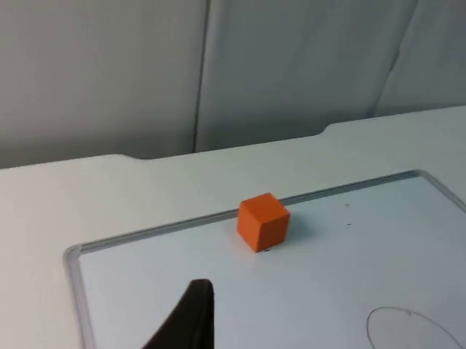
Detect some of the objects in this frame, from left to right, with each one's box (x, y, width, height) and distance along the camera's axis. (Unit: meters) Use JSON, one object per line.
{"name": "whiteboard", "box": [66, 172, 400, 177], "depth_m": 0.591}
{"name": "orange cube", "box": [237, 193, 53, 59], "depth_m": 0.549}

